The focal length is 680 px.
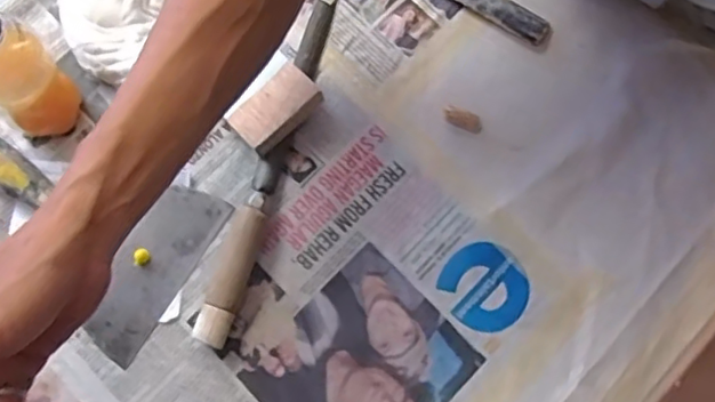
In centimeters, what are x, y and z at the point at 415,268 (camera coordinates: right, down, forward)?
(4.3, 5.2, 54.7)

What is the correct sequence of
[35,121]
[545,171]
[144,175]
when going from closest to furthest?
1. [144,175]
2. [35,121]
3. [545,171]

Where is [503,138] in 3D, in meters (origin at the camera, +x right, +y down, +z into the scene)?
(0.118, -0.053, 0.575)

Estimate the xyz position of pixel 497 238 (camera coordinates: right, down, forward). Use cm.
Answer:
(10.9, 2.8, 56.0)

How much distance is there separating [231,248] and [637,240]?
0.322 meters

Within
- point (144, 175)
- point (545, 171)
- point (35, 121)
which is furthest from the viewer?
point (545, 171)

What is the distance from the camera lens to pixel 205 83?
386 millimetres

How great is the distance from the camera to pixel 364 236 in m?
0.545

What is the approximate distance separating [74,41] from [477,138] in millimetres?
338

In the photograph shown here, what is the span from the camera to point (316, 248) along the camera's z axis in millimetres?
544

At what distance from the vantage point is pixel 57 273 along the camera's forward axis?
318mm

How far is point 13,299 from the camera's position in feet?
0.990

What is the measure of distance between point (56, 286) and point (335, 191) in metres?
0.269

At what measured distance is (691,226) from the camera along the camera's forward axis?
1.892 ft

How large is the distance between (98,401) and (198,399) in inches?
2.92

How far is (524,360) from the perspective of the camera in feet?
1.799

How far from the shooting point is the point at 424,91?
57.7 centimetres

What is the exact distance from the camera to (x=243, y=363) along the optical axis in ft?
1.710

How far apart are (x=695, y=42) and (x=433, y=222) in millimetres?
283

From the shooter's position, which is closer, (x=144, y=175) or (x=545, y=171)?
(x=144, y=175)

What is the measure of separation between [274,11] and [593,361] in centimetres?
35.6

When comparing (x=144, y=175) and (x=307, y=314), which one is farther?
(x=307, y=314)
